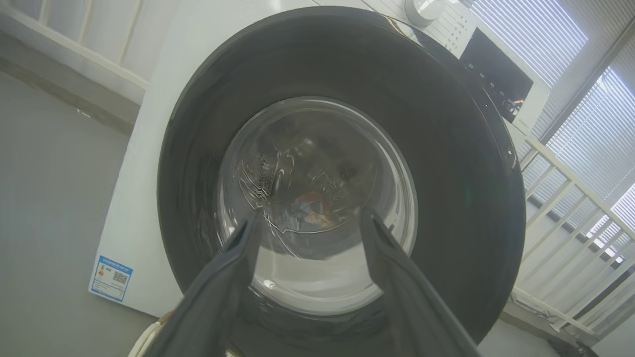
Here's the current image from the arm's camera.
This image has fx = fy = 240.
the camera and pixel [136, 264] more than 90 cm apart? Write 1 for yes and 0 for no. 0
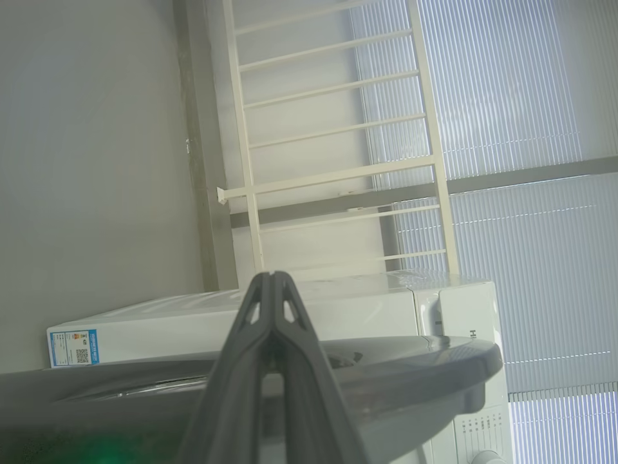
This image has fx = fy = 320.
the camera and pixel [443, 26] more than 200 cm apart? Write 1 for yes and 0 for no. 0
